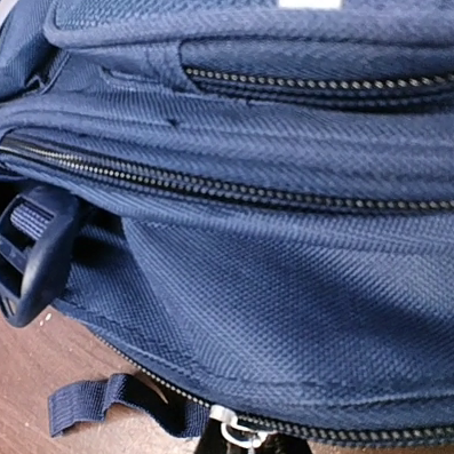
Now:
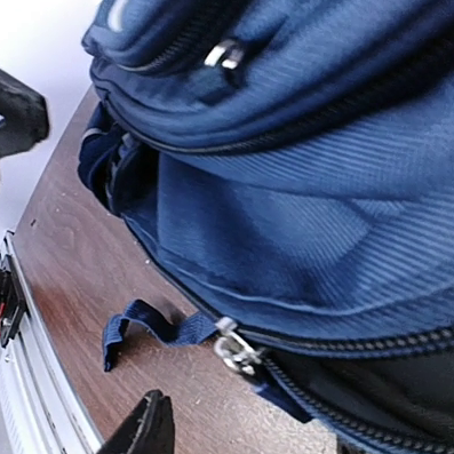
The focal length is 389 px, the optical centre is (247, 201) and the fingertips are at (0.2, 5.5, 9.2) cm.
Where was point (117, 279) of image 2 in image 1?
[6, 340]
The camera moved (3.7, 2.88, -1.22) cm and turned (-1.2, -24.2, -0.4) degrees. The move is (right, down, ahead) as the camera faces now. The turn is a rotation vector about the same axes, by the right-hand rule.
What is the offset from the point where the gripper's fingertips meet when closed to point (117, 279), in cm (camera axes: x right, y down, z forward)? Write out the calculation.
Match in image 1: (6, 340)
Lens distortion: too large to triangulate
Depth by eye ≈ 27.4 cm
Right of the camera ≈ -9.7 cm
Down from the camera ≈ 5.8 cm
Offset = (right, down, depth) − fingertips = (-9.7, 5.8, 27.4) − (0.2, 5.5, 9.2) = (-9.9, 0.3, 18.2) cm
Between the fingers? no
